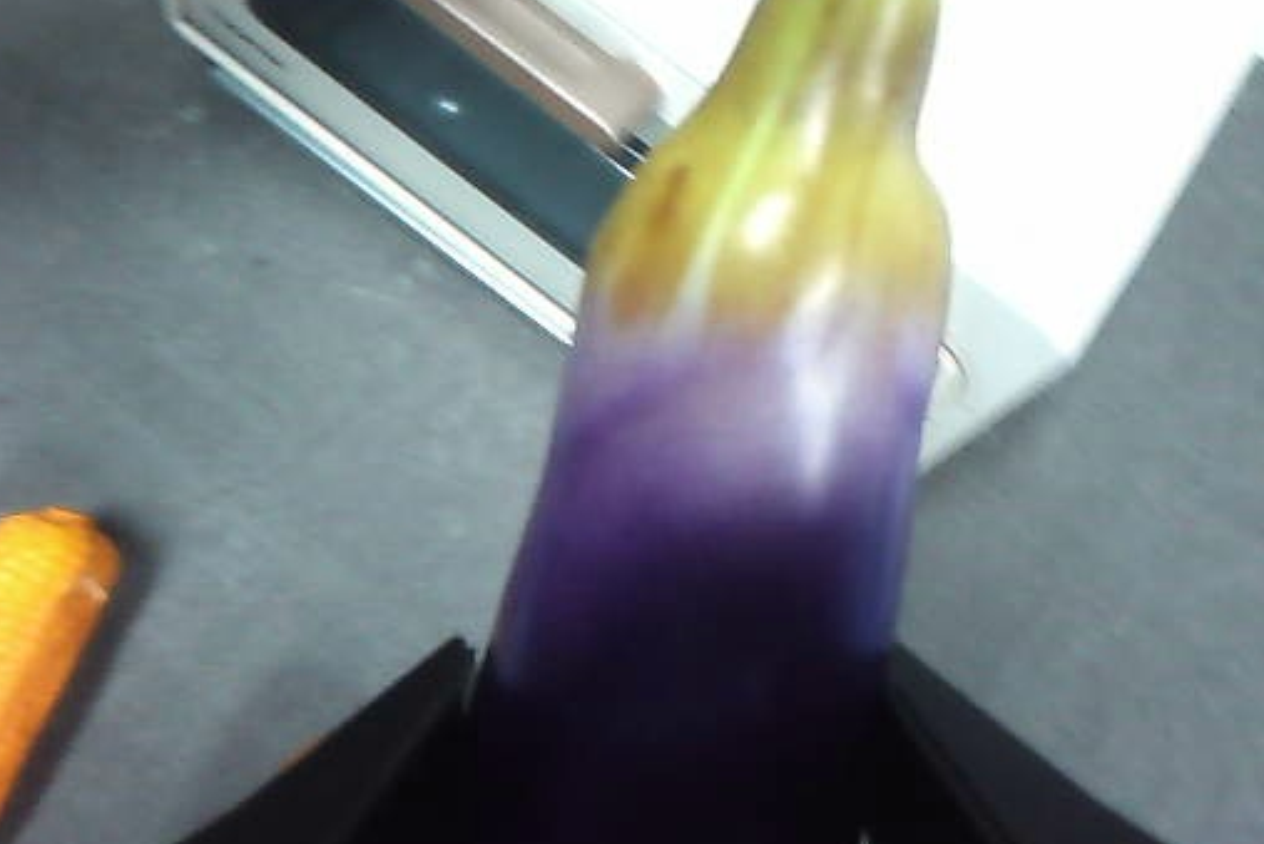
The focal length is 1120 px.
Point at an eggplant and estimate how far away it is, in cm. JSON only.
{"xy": [725, 553], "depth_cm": 9.1}
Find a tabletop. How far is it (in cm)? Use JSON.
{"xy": [140, 307], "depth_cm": 45.8}
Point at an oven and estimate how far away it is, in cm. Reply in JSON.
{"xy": [1008, 80], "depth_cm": 34.9}
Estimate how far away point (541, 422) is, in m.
0.485
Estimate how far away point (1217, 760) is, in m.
0.502
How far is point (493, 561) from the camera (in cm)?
45.5
